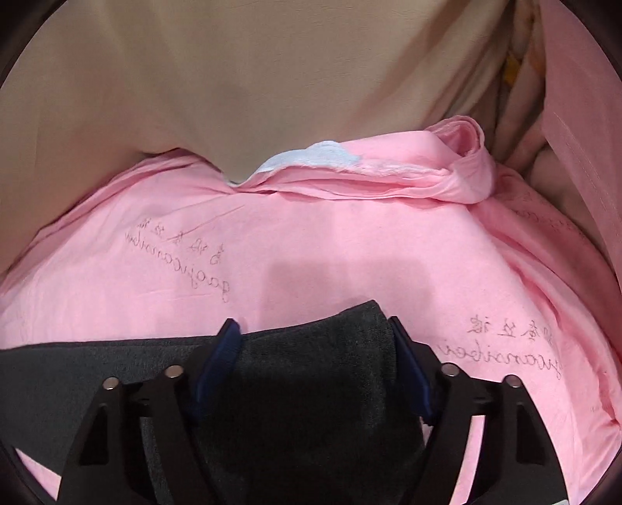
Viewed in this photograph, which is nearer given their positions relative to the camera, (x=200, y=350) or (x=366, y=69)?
(x=200, y=350)

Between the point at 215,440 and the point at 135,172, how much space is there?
24.5 centimetres

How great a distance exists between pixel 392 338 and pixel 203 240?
128mm

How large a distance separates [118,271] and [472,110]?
0.325 metres

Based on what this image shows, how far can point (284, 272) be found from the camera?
5.14 inches

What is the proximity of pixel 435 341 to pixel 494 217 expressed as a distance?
4.38 inches

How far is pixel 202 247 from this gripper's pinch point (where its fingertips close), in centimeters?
8.6

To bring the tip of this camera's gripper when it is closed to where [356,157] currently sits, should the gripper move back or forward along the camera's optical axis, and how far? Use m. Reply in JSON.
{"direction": "forward", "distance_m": 0.025}

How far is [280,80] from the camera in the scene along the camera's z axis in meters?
0.127

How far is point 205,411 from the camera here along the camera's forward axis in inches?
2.60

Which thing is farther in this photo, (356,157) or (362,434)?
(356,157)

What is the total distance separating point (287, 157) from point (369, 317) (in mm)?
119

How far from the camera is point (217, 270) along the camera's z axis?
134 millimetres

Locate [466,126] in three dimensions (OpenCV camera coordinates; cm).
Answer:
(13.0, -11.2, 14.9)

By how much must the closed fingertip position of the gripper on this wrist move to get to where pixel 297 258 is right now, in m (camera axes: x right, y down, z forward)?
(-0.010, -0.037, 0.006)

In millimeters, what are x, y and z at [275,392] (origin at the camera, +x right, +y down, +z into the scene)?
(-17, 59, 94)

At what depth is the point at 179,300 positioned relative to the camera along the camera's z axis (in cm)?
12.5

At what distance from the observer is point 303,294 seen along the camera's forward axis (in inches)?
4.83

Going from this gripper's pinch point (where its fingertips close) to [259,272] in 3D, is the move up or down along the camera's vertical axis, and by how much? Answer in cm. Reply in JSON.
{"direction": "up", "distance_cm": 2.9}

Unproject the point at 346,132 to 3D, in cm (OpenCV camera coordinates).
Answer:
(2.6, -9.9, 16.7)

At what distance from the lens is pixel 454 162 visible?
151 millimetres

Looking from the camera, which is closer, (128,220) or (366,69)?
(366,69)

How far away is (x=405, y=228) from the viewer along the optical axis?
142 mm

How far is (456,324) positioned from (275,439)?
0.346 ft

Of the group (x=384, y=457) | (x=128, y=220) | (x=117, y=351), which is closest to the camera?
(x=384, y=457)

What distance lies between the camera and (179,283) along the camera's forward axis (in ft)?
0.429

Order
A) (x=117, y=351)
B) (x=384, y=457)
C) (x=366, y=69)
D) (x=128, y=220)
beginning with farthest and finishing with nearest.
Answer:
(x=128, y=220), (x=366, y=69), (x=117, y=351), (x=384, y=457)
